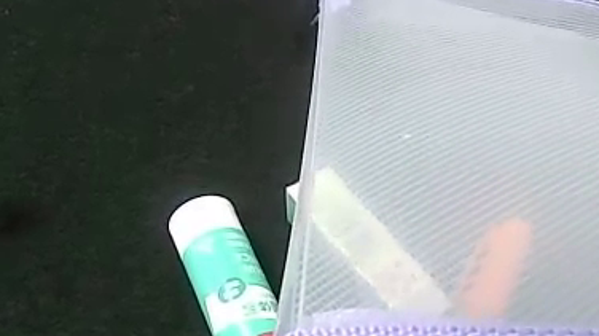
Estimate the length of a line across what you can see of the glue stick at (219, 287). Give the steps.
Real span: about 1.9 cm
Edge pixels: (196, 297), (261, 270)
Span in the image = sqrt((261 - 196)^2 + (297 - 270)^2) = 70 px
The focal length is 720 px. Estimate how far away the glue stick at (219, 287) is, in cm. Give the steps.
Depth = focal length * real span / span in the image = 720 * 1.9 / 70 = 19.5 cm
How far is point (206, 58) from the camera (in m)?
0.271
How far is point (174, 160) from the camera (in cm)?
24.3
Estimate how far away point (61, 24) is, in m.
0.278
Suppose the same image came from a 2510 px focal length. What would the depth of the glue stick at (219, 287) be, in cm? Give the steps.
Depth = focal length * real span / span in the image = 2510 * 1.9 / 70 = 68.1 cm
